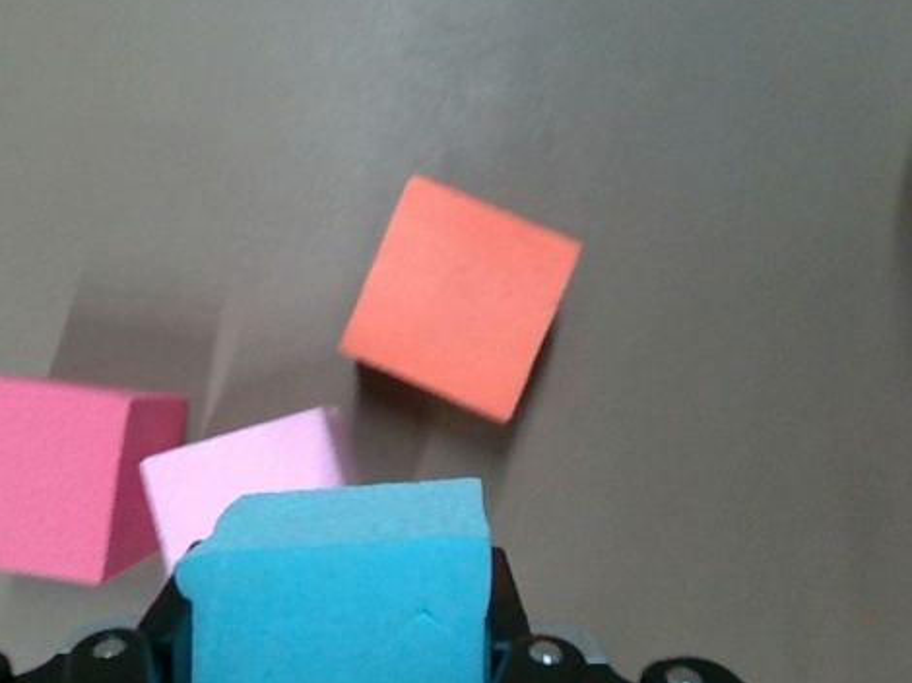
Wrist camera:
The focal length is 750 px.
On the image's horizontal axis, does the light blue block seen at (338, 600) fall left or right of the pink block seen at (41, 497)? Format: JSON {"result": "right"}
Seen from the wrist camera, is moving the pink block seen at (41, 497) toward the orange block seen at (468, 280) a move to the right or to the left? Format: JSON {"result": "right"}
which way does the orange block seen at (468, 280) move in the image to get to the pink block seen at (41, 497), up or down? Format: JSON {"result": "down"}
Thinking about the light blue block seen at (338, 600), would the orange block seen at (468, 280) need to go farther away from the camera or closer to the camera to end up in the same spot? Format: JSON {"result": "closer"}
